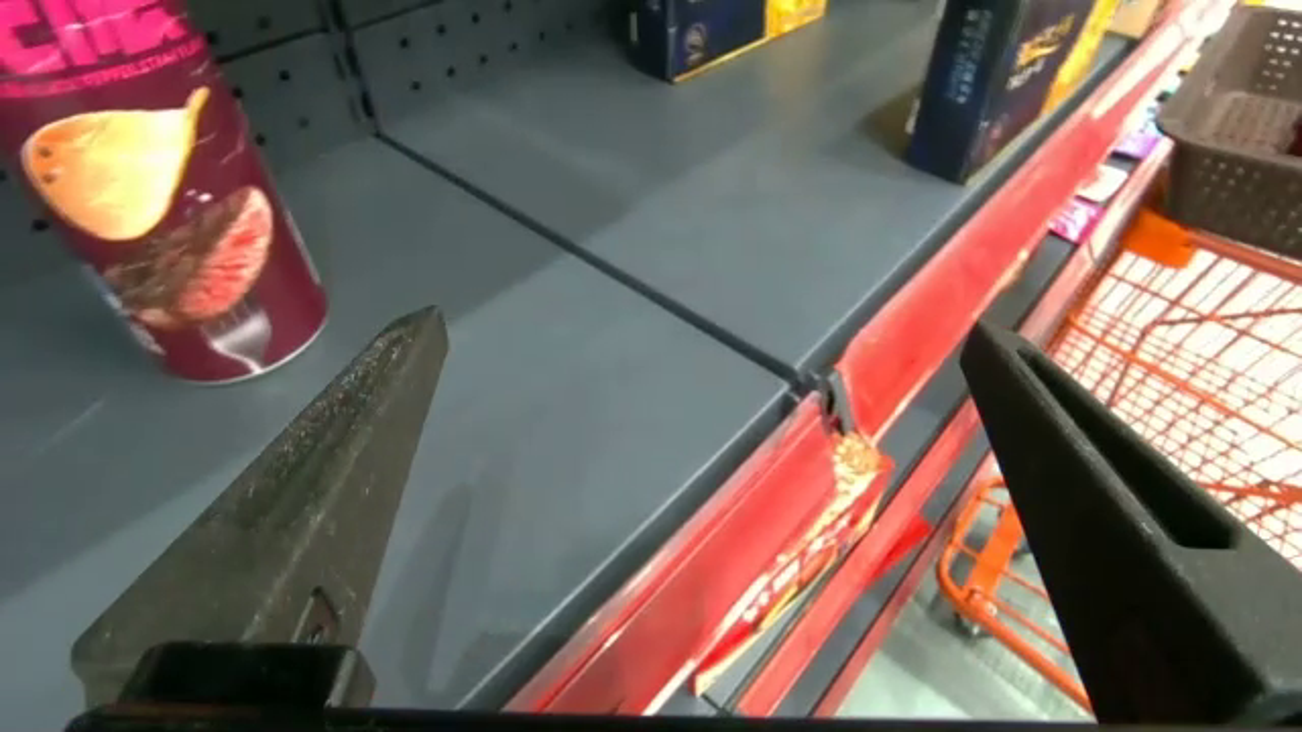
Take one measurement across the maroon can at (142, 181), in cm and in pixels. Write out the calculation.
Physical size ≈ 6.6 cm
Endpoints: (56, 231), (247, 122)
Size in the image = √((247 − 56)² + (231 − 122)²) = 220 px
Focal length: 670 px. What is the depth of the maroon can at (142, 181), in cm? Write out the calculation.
Depth = focal length × physical size / size in the image = 670 × 6.6 / 220 = 20.1 cm
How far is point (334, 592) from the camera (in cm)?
8.5
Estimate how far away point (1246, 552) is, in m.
0.076
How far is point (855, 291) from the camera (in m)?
0.277
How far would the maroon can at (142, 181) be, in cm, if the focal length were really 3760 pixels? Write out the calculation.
Depth = focal length × physical size / size in the image = 3760 × 6.6 / 220 = 112.8 cm
